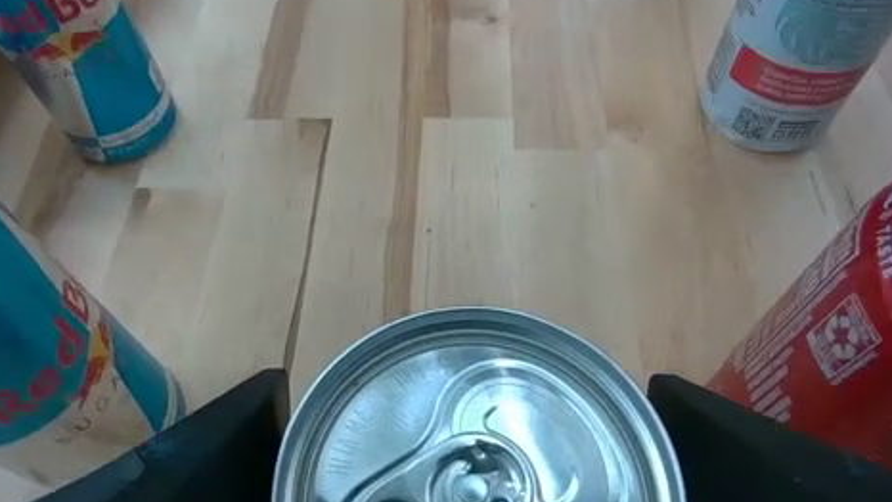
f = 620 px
If the camera image were mistakenly flipped horizontally, would the red can at (877, 361) appear to the left or right of the gripper?
Answer:
left
If you stood where the camera is, facing the same way, which way, left or right, would you turn your head to look straight at the red can at (877, 361)?
Answer:
right
